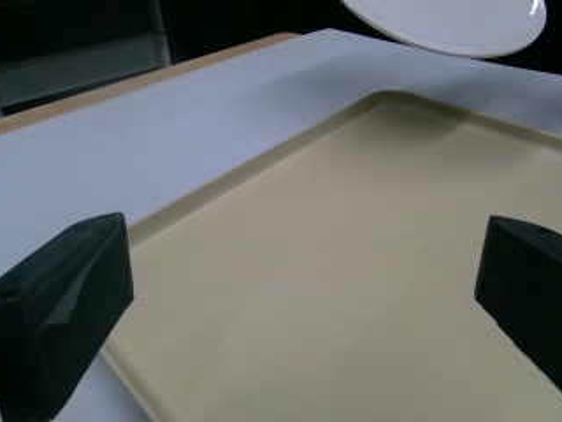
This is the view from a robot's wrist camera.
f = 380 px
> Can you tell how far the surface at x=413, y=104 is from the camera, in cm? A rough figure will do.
approximately 41 cm
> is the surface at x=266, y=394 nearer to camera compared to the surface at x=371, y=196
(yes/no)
yes
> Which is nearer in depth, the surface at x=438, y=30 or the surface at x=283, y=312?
the surface at x=283, y=312
